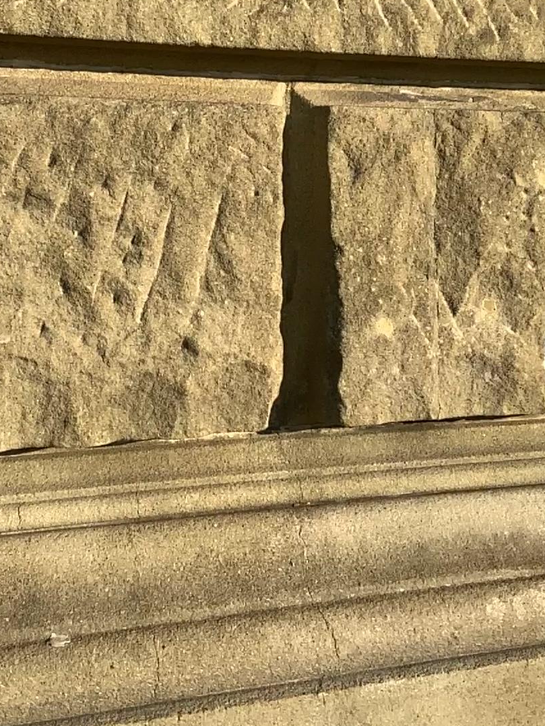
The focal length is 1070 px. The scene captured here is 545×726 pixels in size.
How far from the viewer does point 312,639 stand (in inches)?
56.2

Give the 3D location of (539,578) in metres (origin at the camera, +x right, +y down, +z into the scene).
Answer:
(0.37, 0.30, 1.59)

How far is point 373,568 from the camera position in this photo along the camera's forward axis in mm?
1519

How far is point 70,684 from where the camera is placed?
1303 millimetres

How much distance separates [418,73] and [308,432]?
1.79 ft

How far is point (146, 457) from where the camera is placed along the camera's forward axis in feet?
4.88

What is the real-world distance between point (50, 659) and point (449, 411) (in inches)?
25.0

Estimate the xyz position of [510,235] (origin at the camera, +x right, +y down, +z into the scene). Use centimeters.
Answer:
(34, -18, 154)

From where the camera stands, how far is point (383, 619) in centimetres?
147

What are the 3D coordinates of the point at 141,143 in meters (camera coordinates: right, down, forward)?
(-0.16, -0.27, 1.32)

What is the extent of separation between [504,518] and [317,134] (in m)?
0.63

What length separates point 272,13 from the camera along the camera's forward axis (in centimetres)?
134

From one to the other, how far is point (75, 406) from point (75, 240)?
21cm

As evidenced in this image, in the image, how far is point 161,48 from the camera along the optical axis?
1365 mm

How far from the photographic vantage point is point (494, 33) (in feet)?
4.83

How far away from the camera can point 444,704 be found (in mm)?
1517

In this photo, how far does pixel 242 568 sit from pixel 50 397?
351 mm
